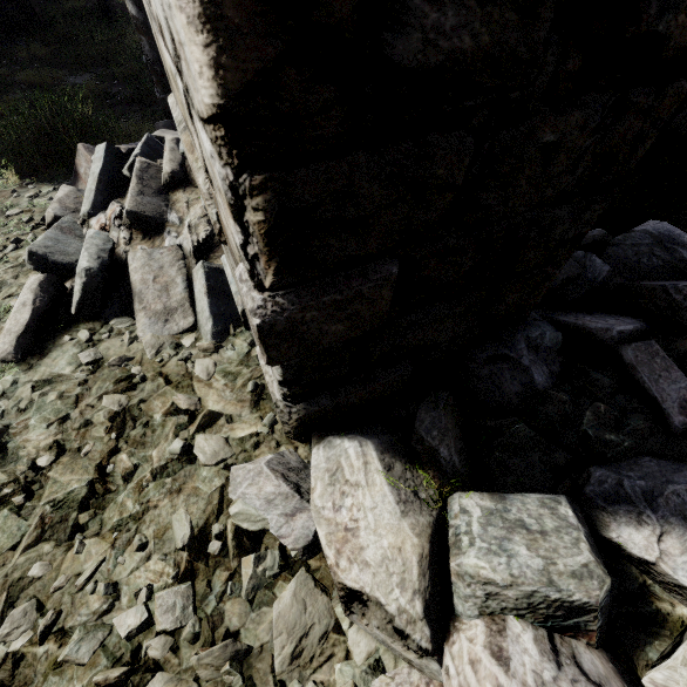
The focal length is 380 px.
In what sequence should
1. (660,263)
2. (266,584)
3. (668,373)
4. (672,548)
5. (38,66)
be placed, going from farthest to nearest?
(38,66) > (660,263) > (668,373) > (266,584) > (672,548)

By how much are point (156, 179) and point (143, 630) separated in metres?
3.12

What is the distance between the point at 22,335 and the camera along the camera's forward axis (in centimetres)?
238

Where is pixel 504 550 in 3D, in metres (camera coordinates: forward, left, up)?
(1.17, -0.50, -0.65)

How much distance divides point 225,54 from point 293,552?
5.53ft

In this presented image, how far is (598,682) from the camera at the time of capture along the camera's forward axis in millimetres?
1018

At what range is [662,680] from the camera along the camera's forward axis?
105cm

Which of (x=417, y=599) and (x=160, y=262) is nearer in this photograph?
(x=417, y=599)

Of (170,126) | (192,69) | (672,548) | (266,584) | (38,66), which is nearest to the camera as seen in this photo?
(192,69)

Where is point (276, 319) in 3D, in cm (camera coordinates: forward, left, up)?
(103, 19, 6)

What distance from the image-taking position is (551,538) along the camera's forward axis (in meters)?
1.18

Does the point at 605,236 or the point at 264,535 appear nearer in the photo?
the point at 264,535

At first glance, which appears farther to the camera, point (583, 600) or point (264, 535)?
point (264, 535)

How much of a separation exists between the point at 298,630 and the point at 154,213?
2.90 m

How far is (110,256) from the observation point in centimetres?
274

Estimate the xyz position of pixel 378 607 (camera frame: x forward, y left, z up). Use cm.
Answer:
(130, -12, -92)

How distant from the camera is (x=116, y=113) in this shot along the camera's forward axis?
6516 millimetres

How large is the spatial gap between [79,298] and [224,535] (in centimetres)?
195

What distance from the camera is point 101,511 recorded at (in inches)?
67.4

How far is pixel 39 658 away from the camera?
134cm

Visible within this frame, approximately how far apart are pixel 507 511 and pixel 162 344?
2195 millimetres

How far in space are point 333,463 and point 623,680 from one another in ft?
3.53

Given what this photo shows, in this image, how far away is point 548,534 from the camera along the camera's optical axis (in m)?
1.20
